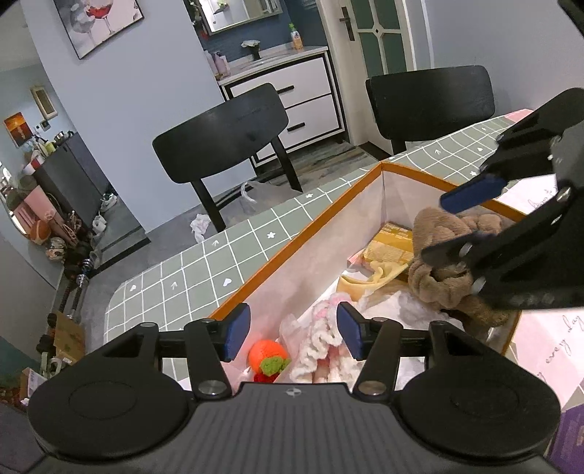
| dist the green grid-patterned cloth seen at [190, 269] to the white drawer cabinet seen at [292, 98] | 164.2 centimetres. |
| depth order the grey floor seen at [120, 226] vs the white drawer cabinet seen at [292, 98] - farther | The grey floor. |
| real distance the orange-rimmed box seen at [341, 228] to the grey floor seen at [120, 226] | 255.5 centimetres. |
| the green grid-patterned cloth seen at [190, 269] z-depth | 44.5 centimetres. |
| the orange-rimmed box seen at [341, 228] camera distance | 31.0 centimetres. |
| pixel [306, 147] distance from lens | 214.4 centimetres. |
